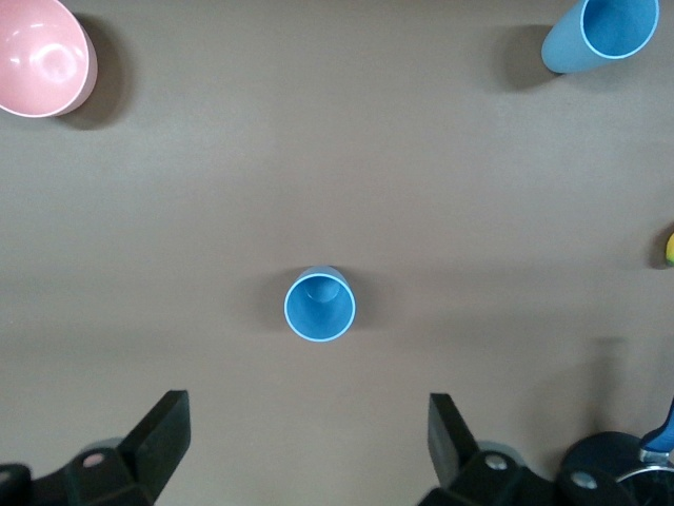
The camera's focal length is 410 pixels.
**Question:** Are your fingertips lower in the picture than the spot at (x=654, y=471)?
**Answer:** No.

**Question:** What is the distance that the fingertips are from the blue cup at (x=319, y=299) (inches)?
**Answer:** The fingertips are 15.5 inches from the blue cup at (x=319, y=299).

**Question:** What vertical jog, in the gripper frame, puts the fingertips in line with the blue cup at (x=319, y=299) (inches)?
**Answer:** For the arm to point straight at the blue cup at (x=319, y=299), its up/down shift in the gripper's own frame is 1.9 inches down.

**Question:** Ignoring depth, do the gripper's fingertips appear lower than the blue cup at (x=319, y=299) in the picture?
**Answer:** Yes.

